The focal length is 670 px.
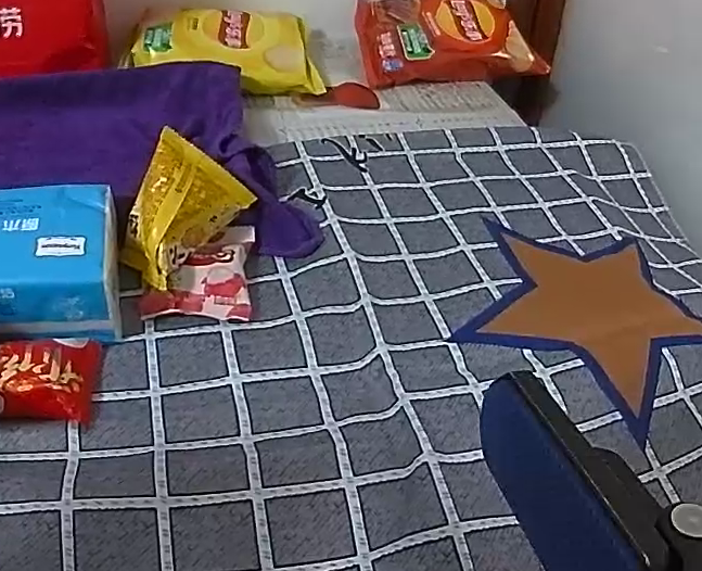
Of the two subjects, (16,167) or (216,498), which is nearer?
(216,498)

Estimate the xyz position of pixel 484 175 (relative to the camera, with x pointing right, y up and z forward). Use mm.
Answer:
(108, 84, 519)

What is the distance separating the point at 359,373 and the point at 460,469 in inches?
3.18

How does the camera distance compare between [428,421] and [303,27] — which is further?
[303,27]

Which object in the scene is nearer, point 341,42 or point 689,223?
point 689,223

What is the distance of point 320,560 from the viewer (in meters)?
0.278

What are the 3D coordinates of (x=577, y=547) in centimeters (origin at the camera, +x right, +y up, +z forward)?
(3.3, -3.7, 8.4)

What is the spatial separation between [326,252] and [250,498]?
0.183 metres

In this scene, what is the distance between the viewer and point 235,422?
328mm

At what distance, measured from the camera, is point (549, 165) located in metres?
0.539

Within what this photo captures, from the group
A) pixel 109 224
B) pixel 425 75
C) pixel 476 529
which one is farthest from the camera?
pixel 425 75

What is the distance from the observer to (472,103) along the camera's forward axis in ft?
2.048

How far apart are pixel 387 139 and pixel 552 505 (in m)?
0.463

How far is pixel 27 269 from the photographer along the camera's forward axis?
31.2cm

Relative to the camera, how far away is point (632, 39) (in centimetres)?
58.8

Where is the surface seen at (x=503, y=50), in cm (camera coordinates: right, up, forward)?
(16.6, 23.4, 65.1)

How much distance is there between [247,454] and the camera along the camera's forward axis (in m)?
0.311

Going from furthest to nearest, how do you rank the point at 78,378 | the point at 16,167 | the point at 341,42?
the point at 341,42 → the point at 16,167 → the point at 78,378

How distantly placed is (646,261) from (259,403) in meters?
0.301

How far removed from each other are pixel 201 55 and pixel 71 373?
1.169ft

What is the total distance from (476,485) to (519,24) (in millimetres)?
586

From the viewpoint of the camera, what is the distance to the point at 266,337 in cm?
37.3

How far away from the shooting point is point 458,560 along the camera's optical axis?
0.276 metres
